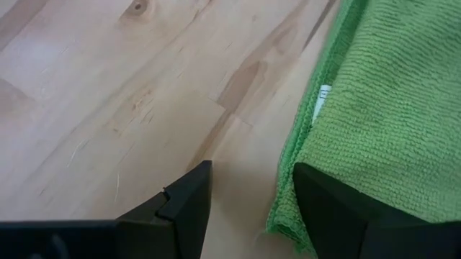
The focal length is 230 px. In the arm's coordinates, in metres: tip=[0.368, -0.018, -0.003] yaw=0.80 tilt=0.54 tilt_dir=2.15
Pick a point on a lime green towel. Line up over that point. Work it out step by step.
Lime green towel: pixel (382, 140)
Spot straight below the gripper: (254, 172)
Gap right in the picture ≈ 0.048 m
Gap up in the picture ≈ 0.013 m
Picture right, in the arm's axes = (cos(yaw), sin(yaw)) = (cos(0.80), sin(0.80)) = (0.697, 0.717)
Picture up, in the arm's axes = (-sin(yaw), cos(yaw)) = (-0.717, 0.697)
Move = gap right × picture right + gap up × picture up = 0.048 × (0.697, 0.717) + 0.013 × (-0.717, 0.697) = (0.024, 0.043) m
Goal = tip + move = (0.368, -0.018) + (0.024, 0.043) = (0.392, 0.025) m
Length of the move = √(0.024² + 0.043²) = 0.049 m
Lined up before the move (within 0.02 m)? 0.049 ≥ 0.02, so no
